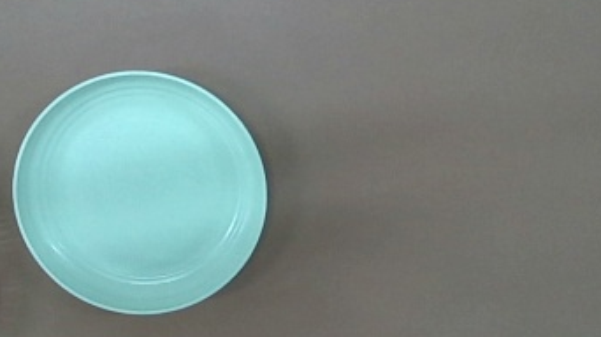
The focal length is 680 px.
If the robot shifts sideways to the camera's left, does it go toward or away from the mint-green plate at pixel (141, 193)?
toward
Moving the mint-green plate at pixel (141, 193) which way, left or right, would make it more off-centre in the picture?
left
